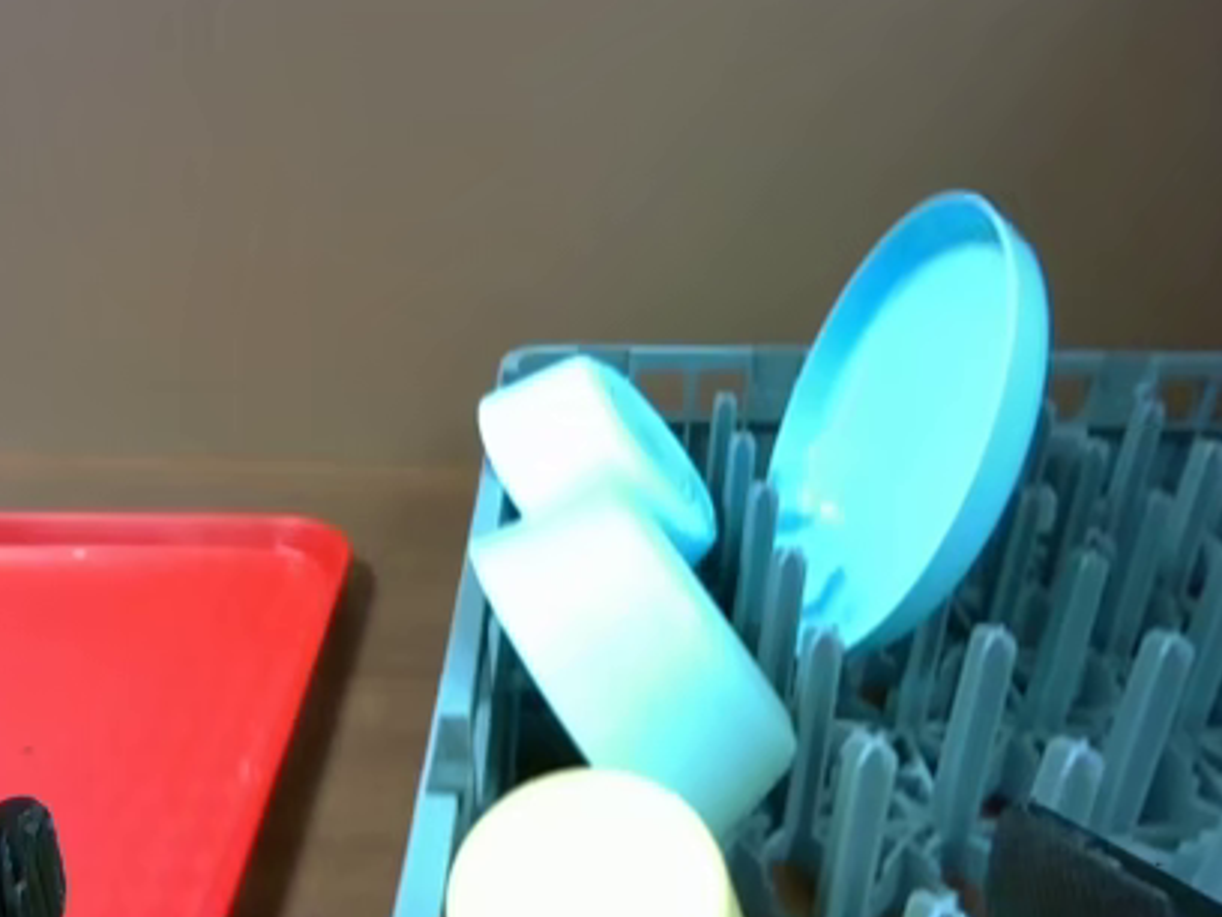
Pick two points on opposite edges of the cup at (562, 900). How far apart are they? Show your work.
True size: about 5.6 cm
Edge pixels: (447, 900), (735, 900)
Apparent size = 735 - 447 = 288 px
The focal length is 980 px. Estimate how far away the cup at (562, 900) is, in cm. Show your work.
Distance from the camera = focal length * true size / apparent size = 980 * 5.6 / 288 = 19.1 cm
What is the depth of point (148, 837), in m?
0.340
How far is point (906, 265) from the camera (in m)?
0.420
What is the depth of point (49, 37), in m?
0.544
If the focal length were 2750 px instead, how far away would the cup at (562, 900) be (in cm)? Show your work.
Distance from the camera = focal length * true size / apparent size = 2750 * 5.6 / 288 = 53.5 cm
